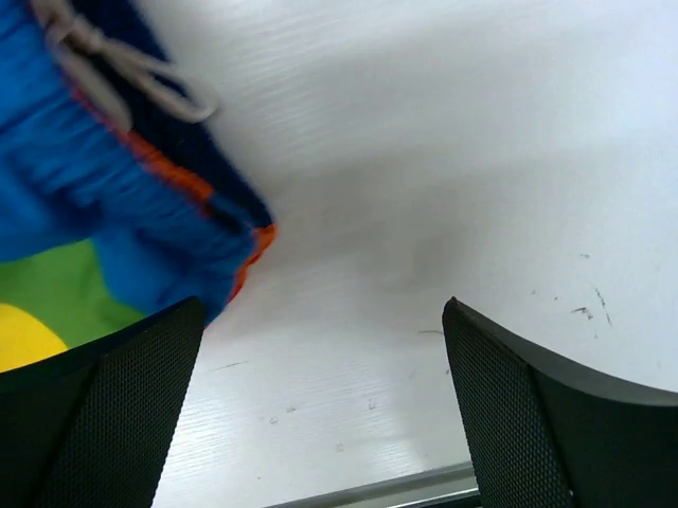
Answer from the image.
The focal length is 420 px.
Please identify which of the surface at x=112, y=291 and the surface at x=619, y=486 is nearest the camera. Tell me briefly. The surface at x=619, y=486, it seems.
Give the 3D distance separating the surface at x=361, y=149 and the surface at x=129, y=82. Tell me briefly. I'd say 91 millimetres.
Tell me the distance from the viewpoint to the surface at x=4, y=297. Tell me briefly. 191 millimetres, roughly.
Measured from the camera, is the surface at x=650, y=135 farther than the surface at x=455, y=315? Yes or no? yes
please estimate depth for the surface at x=361, y=149
Tell me briefly. Roughly 175 millimetres.
From where this photo was taken, how far away is the surface at x=129, y=82? Tell me briefly. 150 millimetres, roughly.
